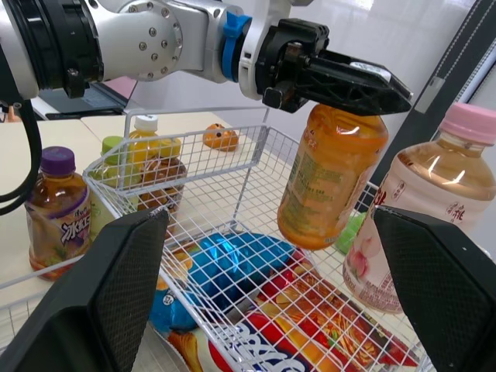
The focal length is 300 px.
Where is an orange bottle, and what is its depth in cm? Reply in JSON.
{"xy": [342, 145], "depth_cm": 19.3}
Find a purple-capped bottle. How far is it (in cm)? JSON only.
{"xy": [57, 205], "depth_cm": 28.9}
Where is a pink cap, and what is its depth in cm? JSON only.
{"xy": [469, 122], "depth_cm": 16.6}
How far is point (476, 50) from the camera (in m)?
0.60
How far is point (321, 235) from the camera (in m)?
0.24
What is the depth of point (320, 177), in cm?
21.2
